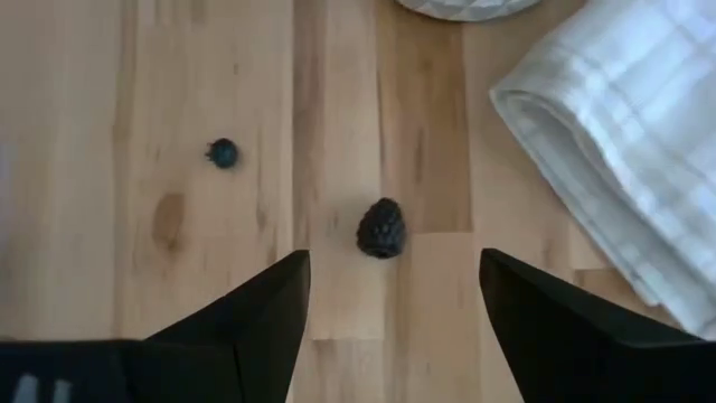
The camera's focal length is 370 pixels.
Prompt: To grasp the dark blackberry located at 382,228, what opening width is needed?
Response: around 2.2 centimeters

Prompt: Judging from the image, how far is the white cloth located at 627,133 from the dark blackberry located at 382,228?
Response: around 10.8 centimeters

Prompt: Please tell me the depth of the dark blackberry located at 382,228 as seen from the camera.
Response: around 16.0 centimeters

